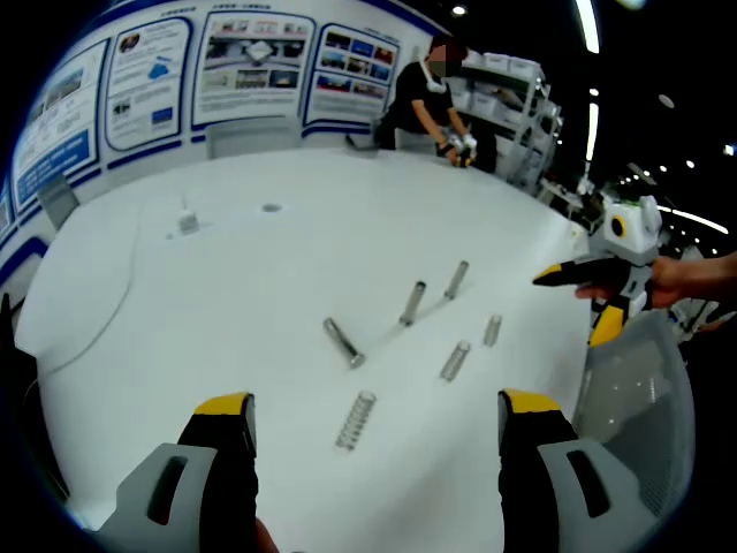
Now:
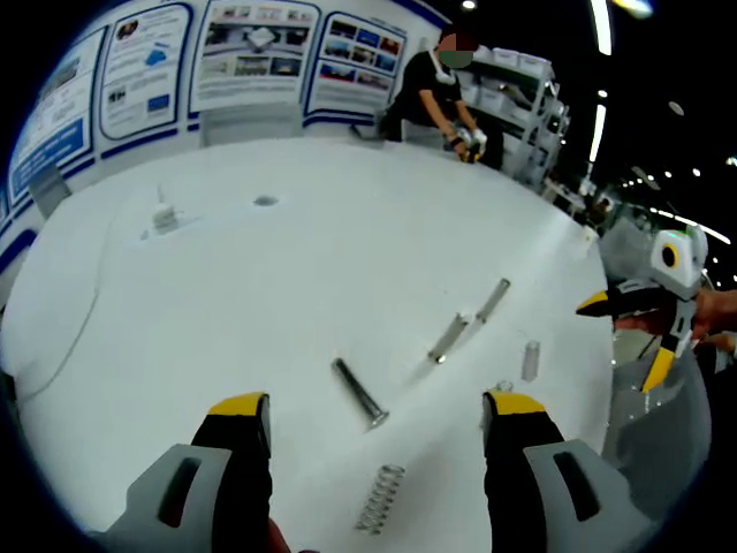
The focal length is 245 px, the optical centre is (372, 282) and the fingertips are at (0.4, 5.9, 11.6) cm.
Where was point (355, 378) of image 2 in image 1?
[341, 330]
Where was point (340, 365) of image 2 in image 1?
[330, 322]
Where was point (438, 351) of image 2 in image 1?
[409, 317]
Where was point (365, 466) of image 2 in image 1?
[346, 394]
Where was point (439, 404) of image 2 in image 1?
[408, 355]
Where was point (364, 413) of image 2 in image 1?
[347, 355]
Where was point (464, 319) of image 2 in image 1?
[422, 287]
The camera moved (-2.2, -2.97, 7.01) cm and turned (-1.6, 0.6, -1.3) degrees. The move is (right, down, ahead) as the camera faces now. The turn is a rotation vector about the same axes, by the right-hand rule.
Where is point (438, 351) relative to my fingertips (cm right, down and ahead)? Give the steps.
Match in image 1: (409, 317)
Lens distortion: too large to triangulate
Estimated depth ~ 20.0 cm
Right of the camera ~ 5.7 cm
Down from the camera ~ 6.0 cm
Offset = (right, down, depth) - fingertips = (5.7, 6.0, 20.0) - (0.4, 5.9, 11.6) = (5.3, 0.1, 8.4) cm
Would closing now pinch that exact spot? no
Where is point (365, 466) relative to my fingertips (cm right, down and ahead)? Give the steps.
Match in image 1: (346, 394)
Lens distortion: too large to triangulate
Estimated depth ~ 13.0 cm
Right of the camera ~ -0.5 cm
Down from the camera ~ 12.3 cm
Offset = (right, down, depth) - fingertips = (-0.5, 12.3, 13.0) - (0.4, 5.9, 11.6) = (-0.9, 6.4, 1.4) cm
Would closing now pinch that exact spot? no
